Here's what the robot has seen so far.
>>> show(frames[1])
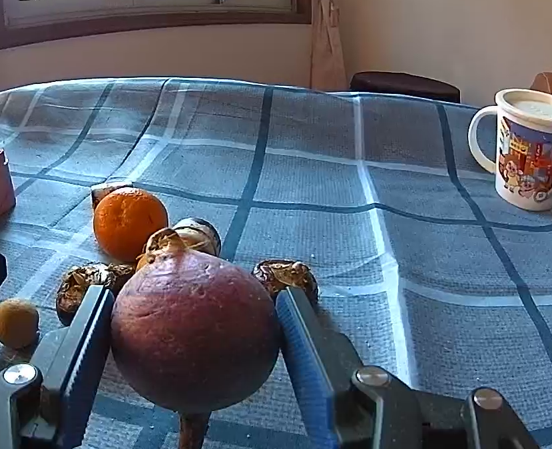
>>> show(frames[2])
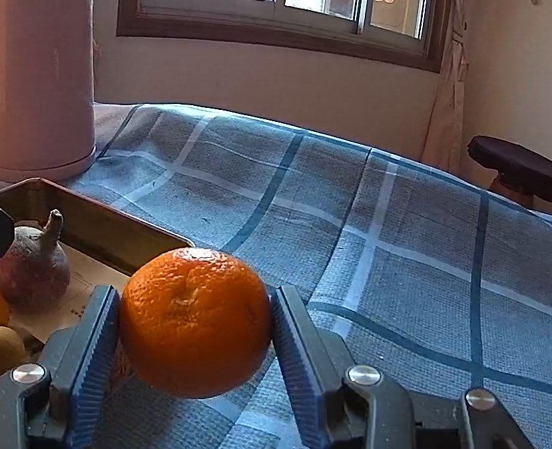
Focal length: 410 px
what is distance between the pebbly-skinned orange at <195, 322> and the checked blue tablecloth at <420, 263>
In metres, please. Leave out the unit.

0.277

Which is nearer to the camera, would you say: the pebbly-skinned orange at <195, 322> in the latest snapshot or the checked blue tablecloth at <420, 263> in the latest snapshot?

pebbly-skinned orange

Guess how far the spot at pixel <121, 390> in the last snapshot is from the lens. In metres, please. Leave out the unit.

0.185

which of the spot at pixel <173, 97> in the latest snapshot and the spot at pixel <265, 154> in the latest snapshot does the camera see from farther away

spot at pixel <173, 97> in the latest snapshot

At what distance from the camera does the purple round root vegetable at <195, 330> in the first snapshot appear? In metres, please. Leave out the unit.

0.093

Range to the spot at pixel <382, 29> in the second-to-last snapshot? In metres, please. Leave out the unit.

2.312

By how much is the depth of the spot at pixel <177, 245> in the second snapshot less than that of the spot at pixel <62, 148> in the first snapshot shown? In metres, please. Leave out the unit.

0.172

